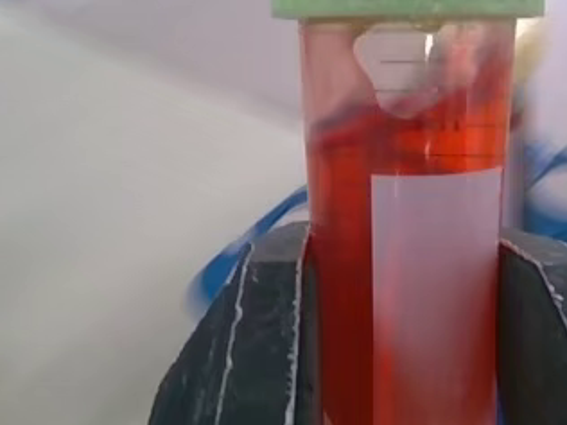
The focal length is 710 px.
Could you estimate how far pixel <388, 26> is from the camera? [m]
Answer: 0.078
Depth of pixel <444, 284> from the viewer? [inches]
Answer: 3.3
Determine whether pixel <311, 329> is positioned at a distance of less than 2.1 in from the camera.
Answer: No
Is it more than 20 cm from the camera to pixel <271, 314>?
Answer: No
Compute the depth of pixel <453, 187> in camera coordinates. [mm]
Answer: 82
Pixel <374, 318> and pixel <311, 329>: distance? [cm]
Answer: 1.1
